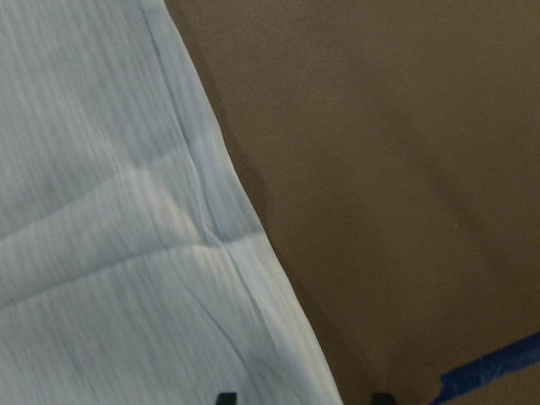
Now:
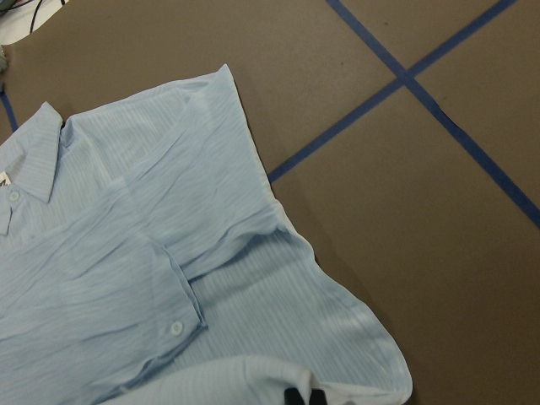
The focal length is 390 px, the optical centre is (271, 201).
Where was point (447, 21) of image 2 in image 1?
out of view
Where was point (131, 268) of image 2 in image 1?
out of view
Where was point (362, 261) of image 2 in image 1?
out of view
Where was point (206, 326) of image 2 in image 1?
out of view
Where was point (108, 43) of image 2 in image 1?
out of view
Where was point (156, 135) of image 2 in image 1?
out of view
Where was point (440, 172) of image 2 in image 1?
out of view
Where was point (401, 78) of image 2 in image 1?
out of view
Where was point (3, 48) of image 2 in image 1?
out of view
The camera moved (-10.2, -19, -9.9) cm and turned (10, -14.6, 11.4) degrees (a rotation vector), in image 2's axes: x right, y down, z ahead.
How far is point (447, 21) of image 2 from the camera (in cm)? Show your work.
Same point in image 1: out of view, so can't triangulate
Estimated depth ≈ 35.6 cm
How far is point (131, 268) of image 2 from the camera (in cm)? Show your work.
Same point in image 1: out of view, so can't triangulate
Estimated depth ≈ 39.5 cm
